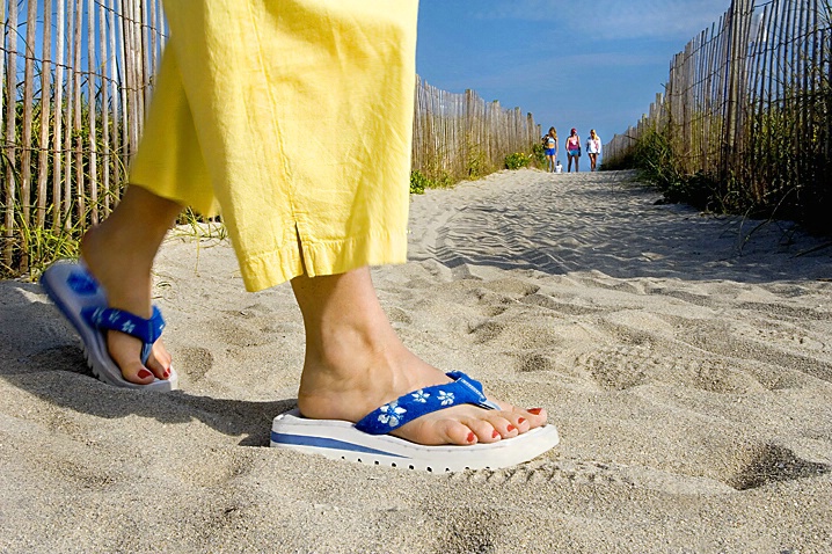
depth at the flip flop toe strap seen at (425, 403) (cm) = 109.4
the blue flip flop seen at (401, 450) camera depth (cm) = 105.9
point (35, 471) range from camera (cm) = 96.7
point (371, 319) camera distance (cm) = 109.7
